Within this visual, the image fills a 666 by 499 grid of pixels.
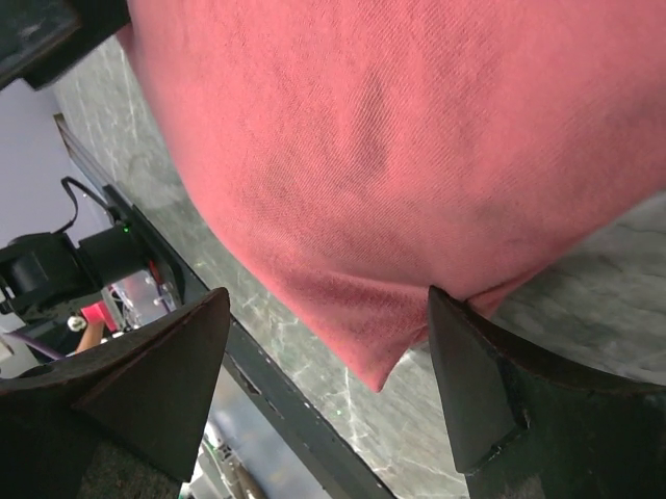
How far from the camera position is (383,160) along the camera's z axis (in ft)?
0.350

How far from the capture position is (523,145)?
0.084m

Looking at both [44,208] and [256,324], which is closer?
[256,324]

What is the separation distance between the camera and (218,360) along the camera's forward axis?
0.133 meters

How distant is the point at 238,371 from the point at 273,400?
0.200ft

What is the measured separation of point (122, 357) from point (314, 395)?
0.791 ft

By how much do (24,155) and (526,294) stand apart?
2.498ft

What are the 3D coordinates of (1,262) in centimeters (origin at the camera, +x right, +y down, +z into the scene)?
(-34.0, 1.5, 40.6)

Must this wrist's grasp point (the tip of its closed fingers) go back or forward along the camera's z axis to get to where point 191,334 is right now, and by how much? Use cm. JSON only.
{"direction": "back", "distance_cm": 3.7}

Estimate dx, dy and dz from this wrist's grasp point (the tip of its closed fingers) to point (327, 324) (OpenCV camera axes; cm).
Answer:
(0.0, 1.3, 1.8)

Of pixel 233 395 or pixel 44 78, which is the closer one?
pixel 44 78

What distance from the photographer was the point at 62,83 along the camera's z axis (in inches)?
19.39

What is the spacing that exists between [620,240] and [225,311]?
11.9 centimetres

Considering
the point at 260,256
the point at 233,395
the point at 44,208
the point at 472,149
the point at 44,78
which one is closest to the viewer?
the point at 472,149

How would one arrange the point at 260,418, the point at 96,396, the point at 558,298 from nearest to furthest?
the point at 96,396 < the point at 558,298 < the point at 260,418

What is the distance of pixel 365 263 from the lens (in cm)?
13.7

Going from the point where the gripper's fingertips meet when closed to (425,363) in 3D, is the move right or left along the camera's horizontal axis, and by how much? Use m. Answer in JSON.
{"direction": "right", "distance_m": 0.043}

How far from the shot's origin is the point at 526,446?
6.9 centimetres

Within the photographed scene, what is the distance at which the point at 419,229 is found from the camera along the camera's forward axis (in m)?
0.116

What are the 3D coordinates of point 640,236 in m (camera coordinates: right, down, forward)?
(0.070, -0.003, 0.095)

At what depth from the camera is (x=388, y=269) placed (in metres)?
0.136

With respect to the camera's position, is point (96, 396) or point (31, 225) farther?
point (31, 225)

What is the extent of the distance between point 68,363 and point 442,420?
0.161 meters

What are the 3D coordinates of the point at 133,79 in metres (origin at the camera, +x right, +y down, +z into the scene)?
(-0.154, -0.125, 0.301)

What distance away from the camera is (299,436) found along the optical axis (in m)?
0.369

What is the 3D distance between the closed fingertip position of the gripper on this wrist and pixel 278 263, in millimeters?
25

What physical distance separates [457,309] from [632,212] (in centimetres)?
4.9
